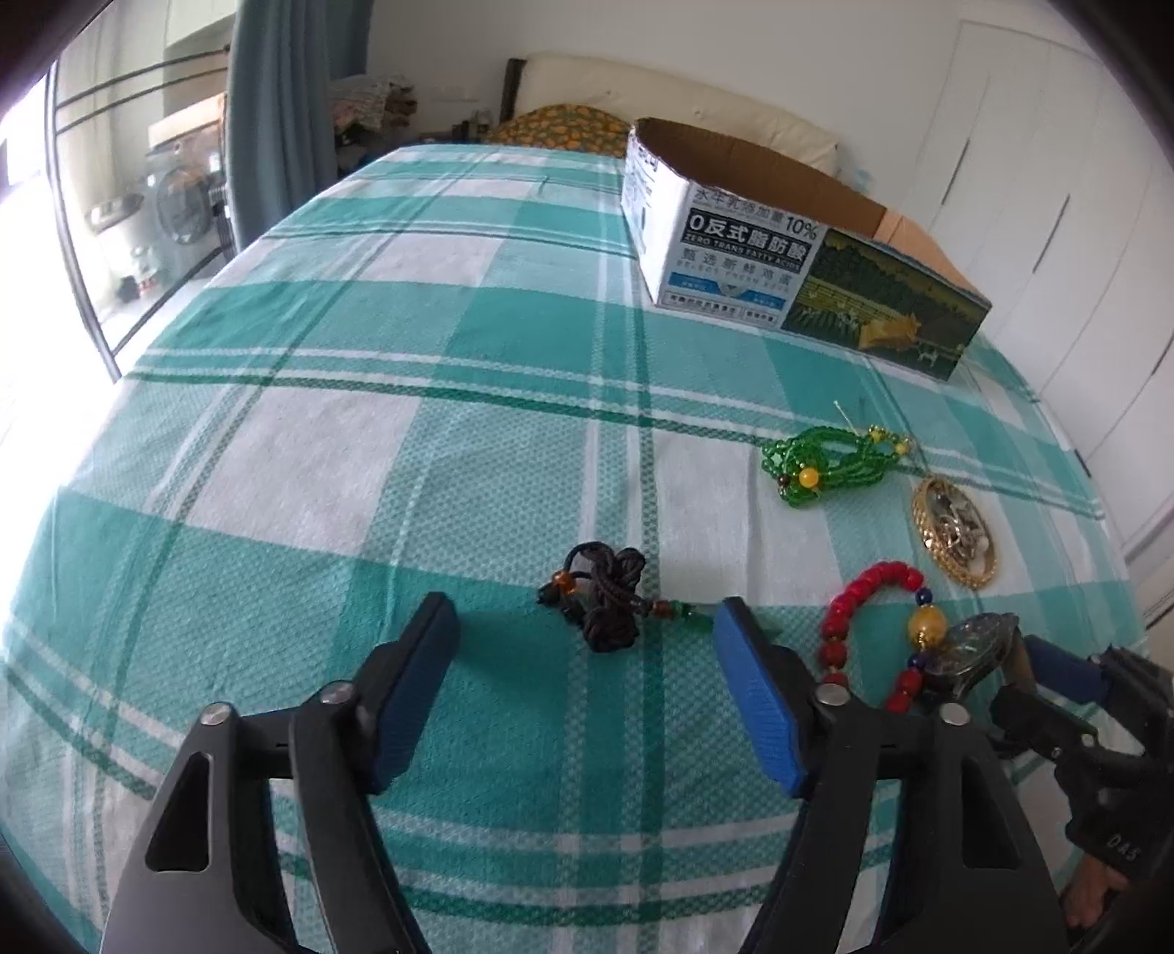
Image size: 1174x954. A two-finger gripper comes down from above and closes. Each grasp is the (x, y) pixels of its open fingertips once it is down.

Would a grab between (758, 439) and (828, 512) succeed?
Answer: Yes

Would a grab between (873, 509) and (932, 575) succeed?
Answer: No

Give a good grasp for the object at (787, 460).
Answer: [[819, 434], [872, 509]]

